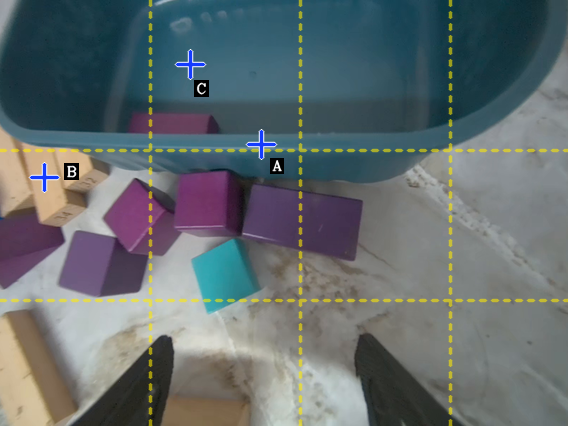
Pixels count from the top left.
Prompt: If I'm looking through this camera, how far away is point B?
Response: 0.158 m

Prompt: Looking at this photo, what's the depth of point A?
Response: 0.092 m

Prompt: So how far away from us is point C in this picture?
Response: 0.170 m

